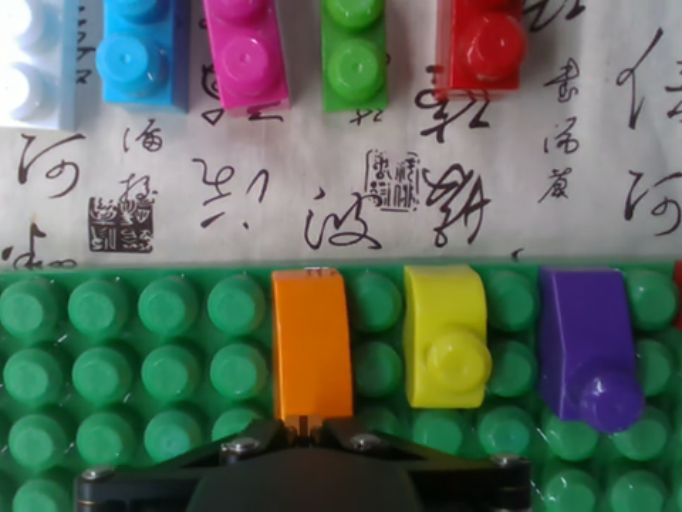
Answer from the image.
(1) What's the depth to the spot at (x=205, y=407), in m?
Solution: The camera sees the spot at (x=205, y=407) at a depth of 0.308 m.
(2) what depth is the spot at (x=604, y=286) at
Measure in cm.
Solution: Seen from the camera, the spot at (x=604, y=286) lies at a depth of 29.4 cm.
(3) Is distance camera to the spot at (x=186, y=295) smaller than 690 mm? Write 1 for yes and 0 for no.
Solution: 1
